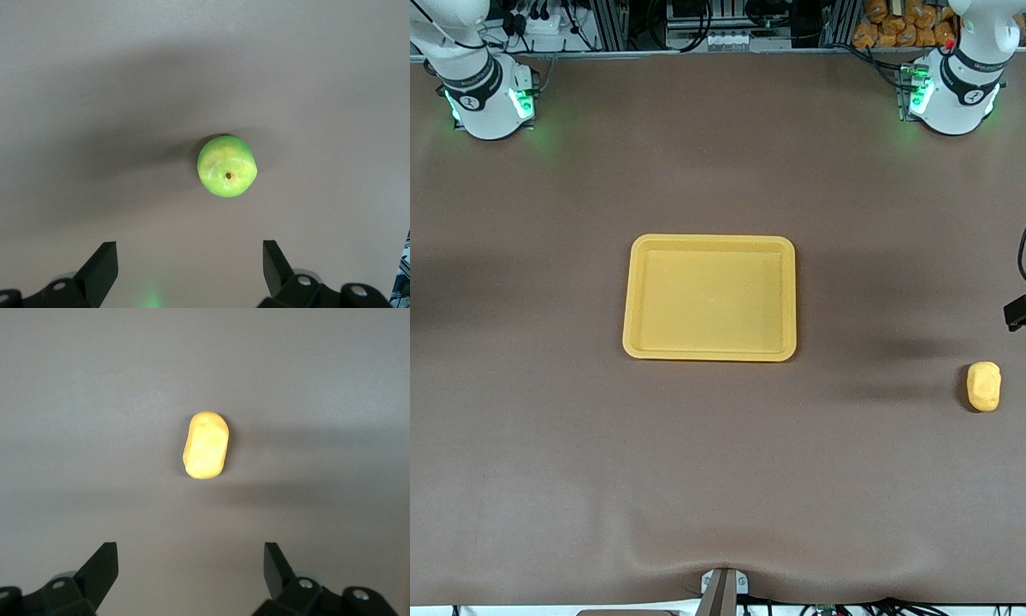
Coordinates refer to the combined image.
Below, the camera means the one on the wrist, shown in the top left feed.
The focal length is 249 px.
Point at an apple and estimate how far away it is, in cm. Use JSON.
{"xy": [227, 165], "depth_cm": 31.7}
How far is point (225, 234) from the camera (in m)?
0.455
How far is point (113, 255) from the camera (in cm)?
14.4
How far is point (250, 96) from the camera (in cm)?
34.1
